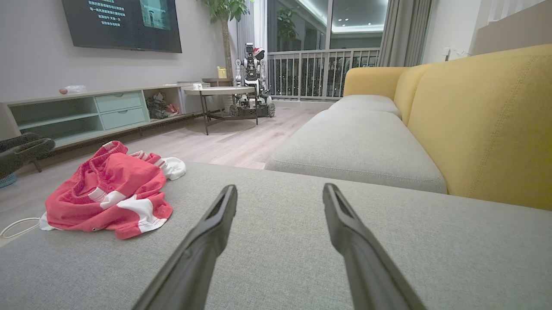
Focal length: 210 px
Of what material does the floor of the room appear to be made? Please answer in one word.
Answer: Wood
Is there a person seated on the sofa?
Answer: No, nobody is seated there.
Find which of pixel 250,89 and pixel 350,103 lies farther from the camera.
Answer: Pixel 250,89.
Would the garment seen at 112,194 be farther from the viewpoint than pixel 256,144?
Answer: No.
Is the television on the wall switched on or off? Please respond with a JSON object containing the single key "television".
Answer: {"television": "on"}
